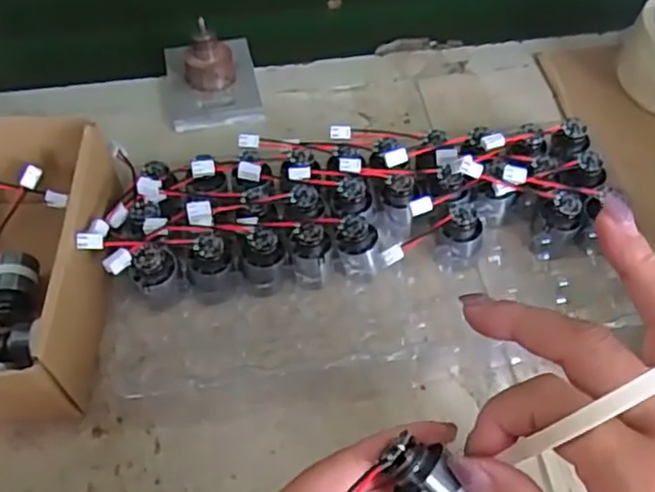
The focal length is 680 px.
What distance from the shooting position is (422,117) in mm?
542

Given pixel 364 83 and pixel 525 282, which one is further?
pixel 364 83

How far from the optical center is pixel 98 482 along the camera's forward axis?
0.37 metres

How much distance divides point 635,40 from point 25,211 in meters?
0.47

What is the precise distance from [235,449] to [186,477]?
29mm

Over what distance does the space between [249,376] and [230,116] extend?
0.736ft

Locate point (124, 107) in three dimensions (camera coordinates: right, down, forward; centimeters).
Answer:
(-16.0, -10.9, 54.4)

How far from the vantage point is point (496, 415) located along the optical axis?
0.24 metres

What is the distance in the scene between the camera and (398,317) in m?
0.42

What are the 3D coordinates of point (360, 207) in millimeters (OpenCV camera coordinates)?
(22, -26, 450)

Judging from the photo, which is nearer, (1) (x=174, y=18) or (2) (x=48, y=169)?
(2) (x=48, y=169)

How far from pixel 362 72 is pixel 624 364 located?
40.8 centimetres

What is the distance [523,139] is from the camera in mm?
464

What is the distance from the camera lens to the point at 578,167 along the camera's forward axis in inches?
17.70

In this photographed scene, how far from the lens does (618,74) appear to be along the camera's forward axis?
55.8 cm

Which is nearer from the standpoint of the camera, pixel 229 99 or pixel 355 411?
pixel 355 411

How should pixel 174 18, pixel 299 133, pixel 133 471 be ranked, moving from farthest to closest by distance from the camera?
pixel 174 18 → pixel 299 133 → pixel 133 471

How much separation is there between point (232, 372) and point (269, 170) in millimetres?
142

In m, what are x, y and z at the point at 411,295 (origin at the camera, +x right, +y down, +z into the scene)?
(0.054, 0.032, 0.433)

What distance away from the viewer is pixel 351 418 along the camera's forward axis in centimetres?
39.3

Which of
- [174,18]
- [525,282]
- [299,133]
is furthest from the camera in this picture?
[174,18]

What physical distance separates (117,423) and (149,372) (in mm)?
33

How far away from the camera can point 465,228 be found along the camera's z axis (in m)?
0.43
